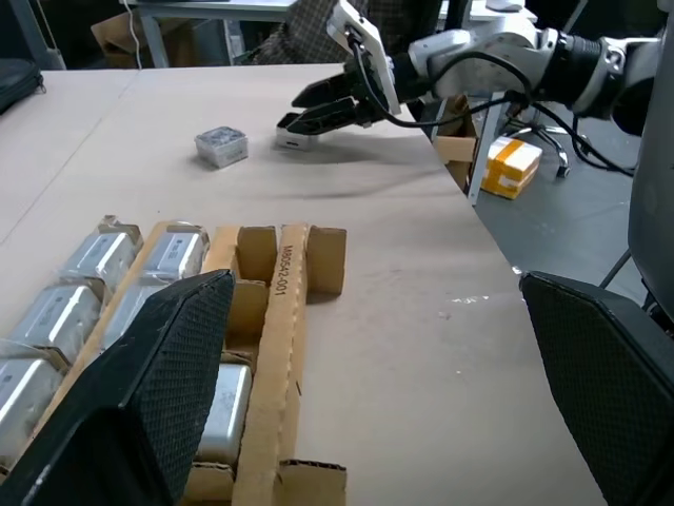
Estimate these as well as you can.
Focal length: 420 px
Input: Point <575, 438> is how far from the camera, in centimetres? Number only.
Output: 8.0
